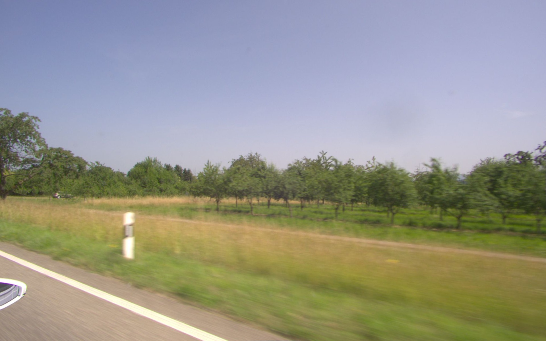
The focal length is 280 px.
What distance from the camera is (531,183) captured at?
1658cm

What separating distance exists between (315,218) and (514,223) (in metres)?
16.1

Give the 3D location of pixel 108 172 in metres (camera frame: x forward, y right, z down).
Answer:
(70.30, -41.62, -0.70)

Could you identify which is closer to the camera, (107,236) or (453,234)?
(107,236)

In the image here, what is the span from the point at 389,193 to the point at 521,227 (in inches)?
360

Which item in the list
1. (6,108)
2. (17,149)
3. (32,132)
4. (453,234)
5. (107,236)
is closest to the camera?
(107,236)

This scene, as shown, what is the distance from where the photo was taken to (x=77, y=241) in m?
7.11

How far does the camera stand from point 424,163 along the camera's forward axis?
2368 cm

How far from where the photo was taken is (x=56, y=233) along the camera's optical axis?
7904 millimetres

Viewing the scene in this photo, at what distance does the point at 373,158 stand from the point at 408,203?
79.2ft

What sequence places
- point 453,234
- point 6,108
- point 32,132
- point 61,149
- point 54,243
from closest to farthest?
1. point 54,243
2. point 453,234
3. point 6,108
4. point 32,132
5. point 61,149

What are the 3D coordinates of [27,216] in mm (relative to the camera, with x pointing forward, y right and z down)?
(11716, -10332, 1658)

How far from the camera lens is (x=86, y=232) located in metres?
8.94

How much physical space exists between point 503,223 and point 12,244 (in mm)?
29562

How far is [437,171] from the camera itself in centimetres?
2316

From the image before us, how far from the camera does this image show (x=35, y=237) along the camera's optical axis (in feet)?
22.1

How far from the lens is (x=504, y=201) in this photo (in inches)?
712

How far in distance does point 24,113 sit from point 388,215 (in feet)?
98.1

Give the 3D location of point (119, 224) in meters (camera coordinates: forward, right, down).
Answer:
(9.02, -4.99, 1.51)

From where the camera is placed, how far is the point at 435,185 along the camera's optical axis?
884 inches

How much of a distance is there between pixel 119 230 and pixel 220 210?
20095mm

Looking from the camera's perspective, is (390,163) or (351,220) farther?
(390,163)

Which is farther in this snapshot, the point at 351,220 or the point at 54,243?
the point at 351,220
